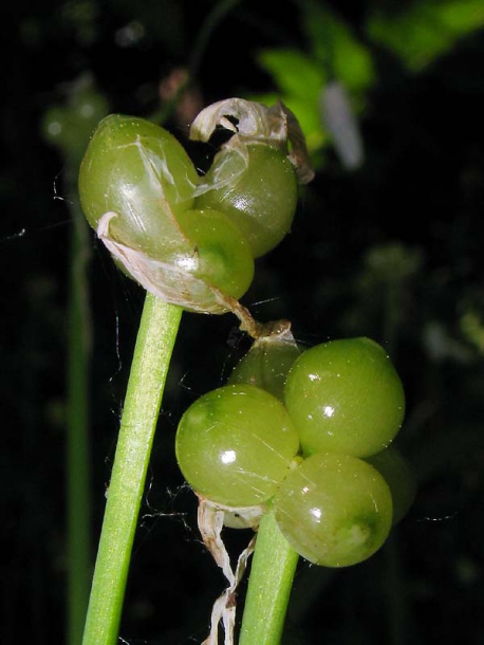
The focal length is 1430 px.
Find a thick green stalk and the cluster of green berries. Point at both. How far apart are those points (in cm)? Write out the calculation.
Thick green stalk: at (130, 467), depth ≈ 5.9 cm
Cluster of green berries: at (304, 444), depth ≈ 6.3 cm
Gap across the image ≈ 0.7 cm
Depth gap = 6.3 - 5.9 = 0.4 cm
Straight-line distance = √(gap across the image² + depth gap²) = √(0.7² + 0.4²) = 0.8 cm
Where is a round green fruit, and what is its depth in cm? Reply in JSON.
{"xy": [137, 183], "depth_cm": 6.0}
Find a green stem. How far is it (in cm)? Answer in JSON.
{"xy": [268, 586], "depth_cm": 6.1}
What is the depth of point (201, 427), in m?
0.062
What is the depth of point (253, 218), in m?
0.063
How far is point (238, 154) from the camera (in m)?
0.063
